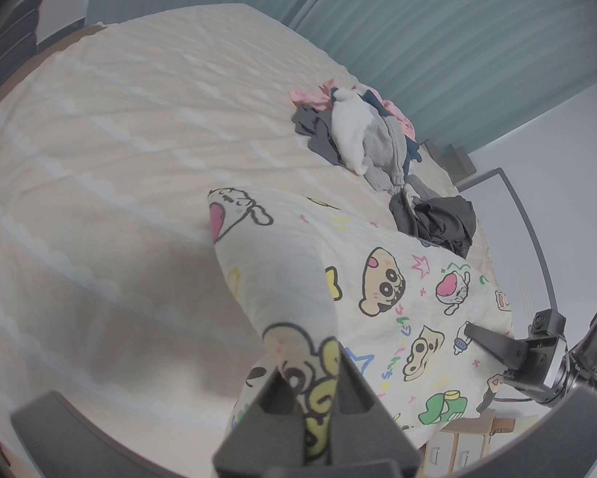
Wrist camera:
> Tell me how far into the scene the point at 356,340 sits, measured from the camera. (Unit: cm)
9.0cm
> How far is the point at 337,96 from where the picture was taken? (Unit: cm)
32.8cm
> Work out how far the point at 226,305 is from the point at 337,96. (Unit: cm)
41.3cm
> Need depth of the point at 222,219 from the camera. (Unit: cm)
7.8cm
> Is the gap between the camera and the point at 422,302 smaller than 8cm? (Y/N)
N
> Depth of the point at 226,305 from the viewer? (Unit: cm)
16.7cm
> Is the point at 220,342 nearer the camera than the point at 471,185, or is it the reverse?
The point at 220,342
